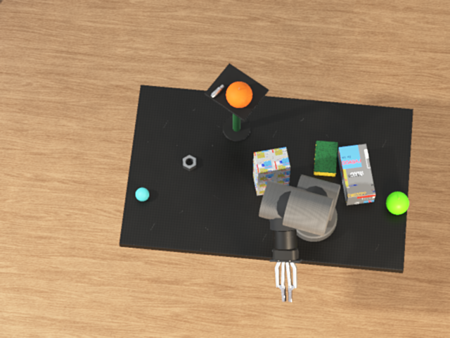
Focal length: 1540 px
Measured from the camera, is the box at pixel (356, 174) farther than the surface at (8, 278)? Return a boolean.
false
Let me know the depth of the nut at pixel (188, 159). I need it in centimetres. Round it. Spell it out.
four hundred sixty-three centimetres
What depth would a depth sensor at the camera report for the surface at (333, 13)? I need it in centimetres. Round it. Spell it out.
five hundred eighty-two centimetres
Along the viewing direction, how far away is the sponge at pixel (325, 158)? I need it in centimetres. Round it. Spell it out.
four hundred sixty-one centimetres
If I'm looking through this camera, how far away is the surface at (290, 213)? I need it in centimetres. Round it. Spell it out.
four hundred sixteen centimetres
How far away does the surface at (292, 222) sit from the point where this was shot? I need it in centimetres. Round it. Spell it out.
four hundred seventeen centimetres
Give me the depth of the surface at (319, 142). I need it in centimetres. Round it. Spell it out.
four hundred sixty-three centimetres
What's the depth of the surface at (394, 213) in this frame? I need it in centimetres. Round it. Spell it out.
four hundred fifty-four centimetres
